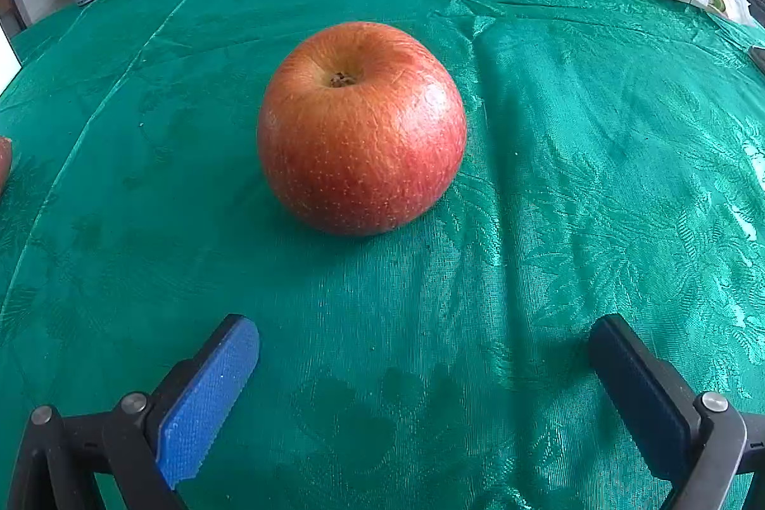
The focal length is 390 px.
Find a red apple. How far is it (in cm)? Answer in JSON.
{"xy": [361, 120], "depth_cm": 9.4}
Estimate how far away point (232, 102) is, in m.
0.179
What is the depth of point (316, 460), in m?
0.090
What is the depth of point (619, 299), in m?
0.118
